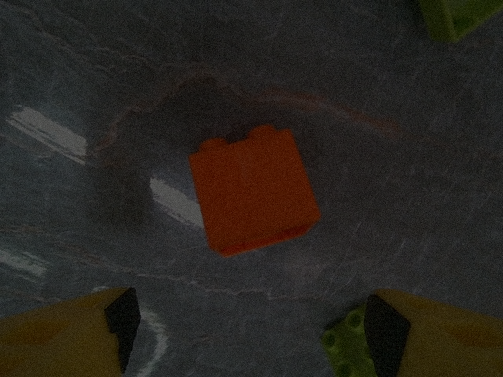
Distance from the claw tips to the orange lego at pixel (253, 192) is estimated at 34mm.
